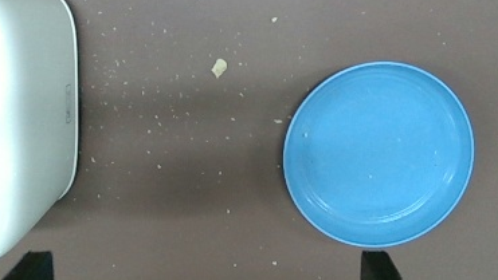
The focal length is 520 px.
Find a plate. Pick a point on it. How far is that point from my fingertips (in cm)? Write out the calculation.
Where the fingertips would meet: at (209, 262), depth ≈ 16.4 cm
Plate: at (379, 140), depth ≈ 54.9 cm
Forward = object depth - fingertip depth = 54.9 - 16.4 = 38.5 cm
Right of the fingertips ≈ 15.5 cm
Down from the fingertips ≈ 1.6 cm
Total distance = sqrt(forward^2 + right^2 + down^2) = sqrt(38.5^2 + 15.5^2 + 1.6^2) = 41.5 cm
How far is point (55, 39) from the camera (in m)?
0.465
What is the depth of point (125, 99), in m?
0.541
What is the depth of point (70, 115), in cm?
50.5
